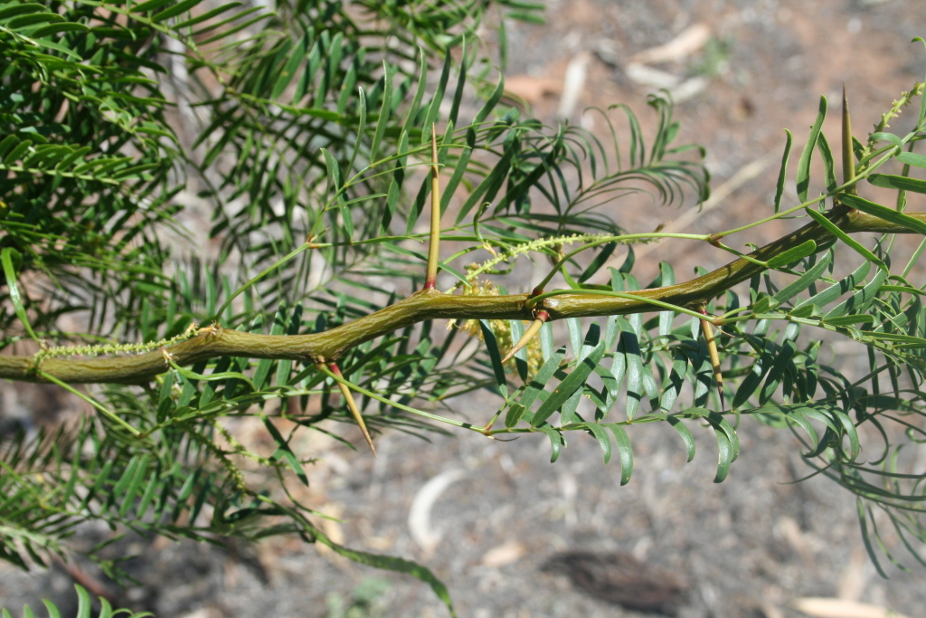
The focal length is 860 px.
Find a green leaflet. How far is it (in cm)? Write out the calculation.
Location: (809, 153)
Edges: (798, 198), (823, 97)
Size in pixels = √((823 − 798)² + (198 − 97)²) = 104 px
Actual size ≈ 3.2 cm
Depth = focal length × actual size / size in pixels = 860 × 3.2 / 104 = 26.5 cm
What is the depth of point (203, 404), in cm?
32.5
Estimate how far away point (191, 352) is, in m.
0.313
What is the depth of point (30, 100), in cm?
35.9
